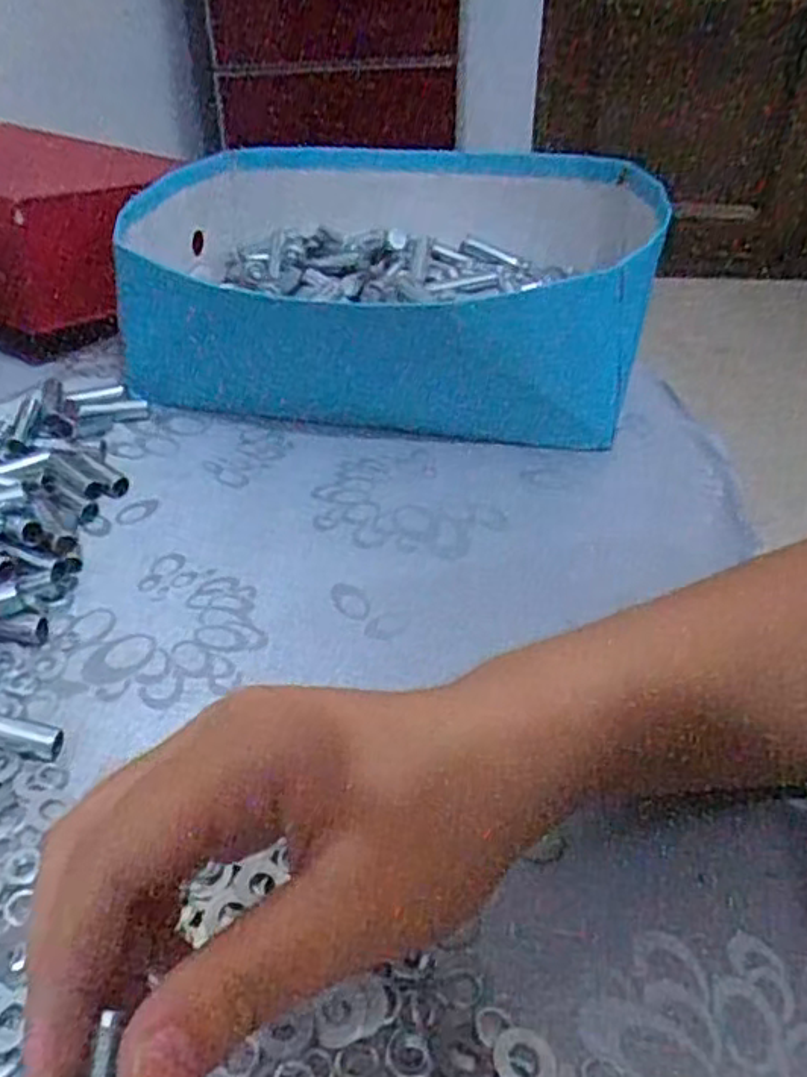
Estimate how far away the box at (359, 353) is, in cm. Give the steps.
Edge pixels: (112, 252), (651, 301)
Physical size ≈ 33.9 cm
Size in the image = sqrt((651 - 112)^2 + (301 - 252)^2) = 541 px
Focal length ≈ 860 px
Distance from the camera = focal length * physical size / size in the image = 860 * 33.9 / 541 = 53.9 cm
